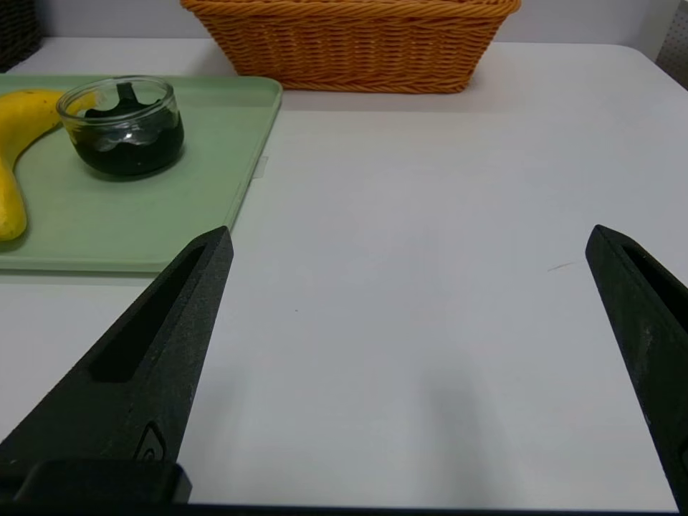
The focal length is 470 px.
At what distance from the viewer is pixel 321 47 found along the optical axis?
1.354 ft

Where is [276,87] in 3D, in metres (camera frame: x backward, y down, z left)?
(-0.435, -0.158, 0.062)

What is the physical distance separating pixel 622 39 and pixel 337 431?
1.972ft

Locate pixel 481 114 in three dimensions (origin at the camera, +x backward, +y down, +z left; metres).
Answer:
(-0.411, -0.129, -0.123)

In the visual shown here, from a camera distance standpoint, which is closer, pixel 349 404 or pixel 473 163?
pixel 349 404

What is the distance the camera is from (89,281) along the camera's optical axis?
0.867 ft

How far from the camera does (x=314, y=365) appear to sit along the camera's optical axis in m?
0.22

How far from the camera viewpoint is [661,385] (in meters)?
0.08

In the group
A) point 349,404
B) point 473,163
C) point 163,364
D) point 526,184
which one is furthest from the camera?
point 473,163

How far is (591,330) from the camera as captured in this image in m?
0.23

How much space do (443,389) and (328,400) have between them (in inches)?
2.04

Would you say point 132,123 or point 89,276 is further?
point 132,123

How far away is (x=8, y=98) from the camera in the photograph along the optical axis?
0.36m

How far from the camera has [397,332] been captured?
23.3 centimetres

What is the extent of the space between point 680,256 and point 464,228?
12.9cm

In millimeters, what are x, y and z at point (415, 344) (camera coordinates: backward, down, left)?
(-226, 42, -35)

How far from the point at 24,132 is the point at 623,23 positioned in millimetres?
631

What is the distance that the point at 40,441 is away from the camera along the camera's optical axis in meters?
0.06

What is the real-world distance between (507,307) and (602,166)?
178mm

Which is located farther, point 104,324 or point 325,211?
point 325,211

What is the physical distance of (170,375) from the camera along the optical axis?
83 mm

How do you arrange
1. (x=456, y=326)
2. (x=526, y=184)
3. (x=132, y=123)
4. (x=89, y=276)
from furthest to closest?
(x=526, y=184) > (x=132, y=123) > (x=89, y=276) > (x=456, y=326)

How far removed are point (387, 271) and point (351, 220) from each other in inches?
2.04
